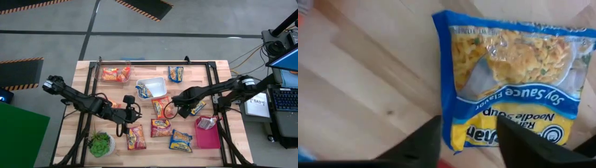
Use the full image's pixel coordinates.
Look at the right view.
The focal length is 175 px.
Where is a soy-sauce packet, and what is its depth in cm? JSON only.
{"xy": [516, 80], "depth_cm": 13.0}
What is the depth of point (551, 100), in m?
0.143
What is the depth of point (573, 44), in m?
0.137
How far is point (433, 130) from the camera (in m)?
0.082
